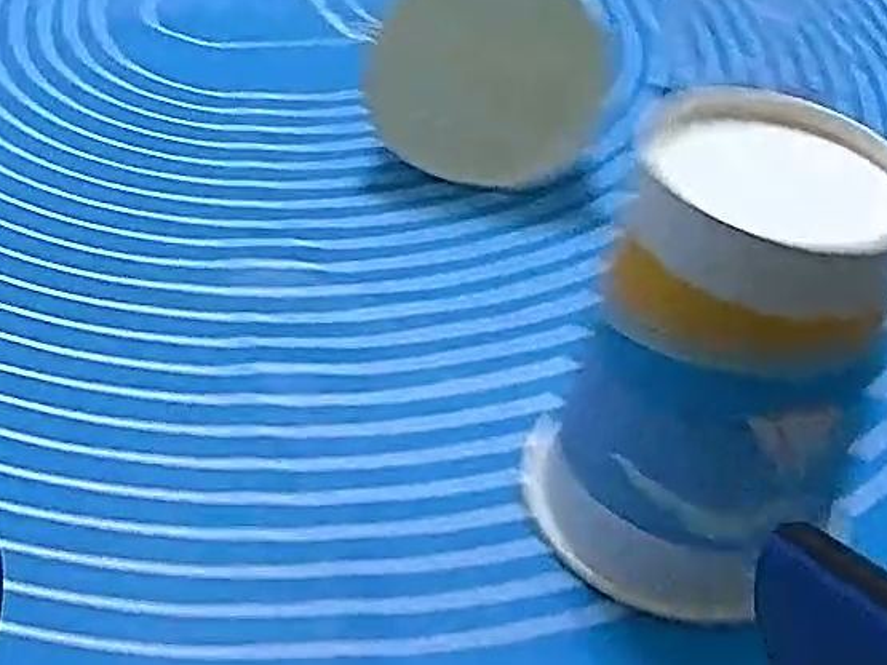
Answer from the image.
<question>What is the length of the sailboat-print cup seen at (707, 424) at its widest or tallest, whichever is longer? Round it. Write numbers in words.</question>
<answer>Ten centimetres</answer>
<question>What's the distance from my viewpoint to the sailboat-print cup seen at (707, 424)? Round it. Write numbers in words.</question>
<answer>Twenty centimetres</answer>
